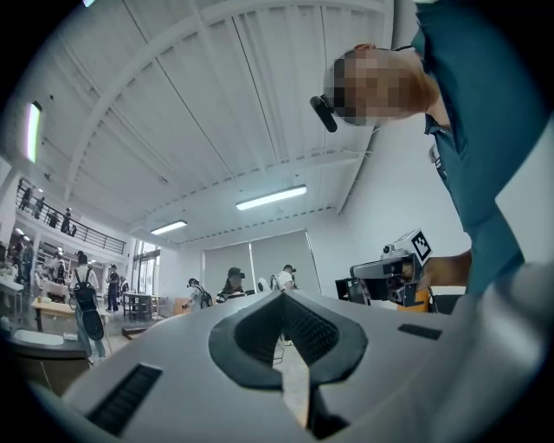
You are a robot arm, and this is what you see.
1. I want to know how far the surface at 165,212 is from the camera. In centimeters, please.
Maybe 229.2 cm.
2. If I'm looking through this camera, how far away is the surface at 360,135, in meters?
1.421 m or so.
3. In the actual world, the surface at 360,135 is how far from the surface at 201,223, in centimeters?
372.6 cm or so.
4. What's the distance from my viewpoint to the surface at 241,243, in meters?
It's about 3.803 m away.
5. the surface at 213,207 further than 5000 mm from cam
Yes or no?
no
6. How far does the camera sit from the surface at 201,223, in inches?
It's about 120.5 in away.
